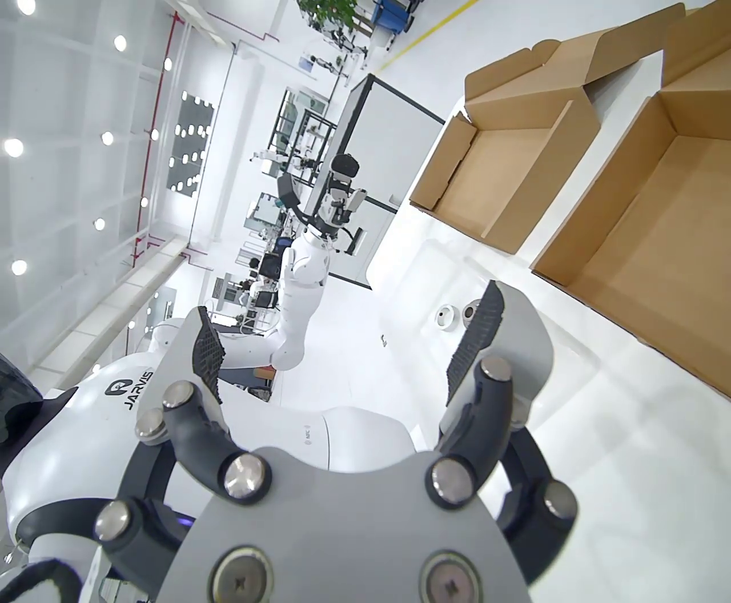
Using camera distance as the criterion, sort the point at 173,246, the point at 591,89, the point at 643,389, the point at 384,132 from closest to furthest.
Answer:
the point at 643,389 → the point at 591,89 → the point at 384,132 → the point at 173,246

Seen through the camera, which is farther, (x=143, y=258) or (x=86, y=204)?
(x=143, y=258)

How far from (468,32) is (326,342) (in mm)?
3582

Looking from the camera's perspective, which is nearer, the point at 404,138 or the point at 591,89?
the point at 591,89

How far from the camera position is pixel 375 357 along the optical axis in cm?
228.4

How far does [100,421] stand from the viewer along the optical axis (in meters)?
0.342

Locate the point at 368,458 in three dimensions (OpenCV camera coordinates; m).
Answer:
(0.030, 0.288, 0.474)

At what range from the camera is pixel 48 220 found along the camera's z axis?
11.471ft

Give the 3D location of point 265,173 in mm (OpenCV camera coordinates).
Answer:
(-1733, -2434, 5488)

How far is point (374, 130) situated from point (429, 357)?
2.793 feet

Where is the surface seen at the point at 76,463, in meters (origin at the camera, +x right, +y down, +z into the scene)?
(-0.322, 0.200, 0.302)

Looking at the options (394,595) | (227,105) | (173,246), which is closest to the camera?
(394,595)

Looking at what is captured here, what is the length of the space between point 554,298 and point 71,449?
634 mm

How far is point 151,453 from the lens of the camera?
74 mm

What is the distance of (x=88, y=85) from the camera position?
10.763ft

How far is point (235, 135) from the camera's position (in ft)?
17.771

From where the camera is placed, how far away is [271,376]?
5.525m

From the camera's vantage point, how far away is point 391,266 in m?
0.821

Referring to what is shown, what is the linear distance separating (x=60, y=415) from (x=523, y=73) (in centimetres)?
104.1

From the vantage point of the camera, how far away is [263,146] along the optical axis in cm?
553.9

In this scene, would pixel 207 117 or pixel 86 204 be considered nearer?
pixel 86 204

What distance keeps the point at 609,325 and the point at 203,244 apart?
22.920ft

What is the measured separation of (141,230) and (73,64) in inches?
127.40
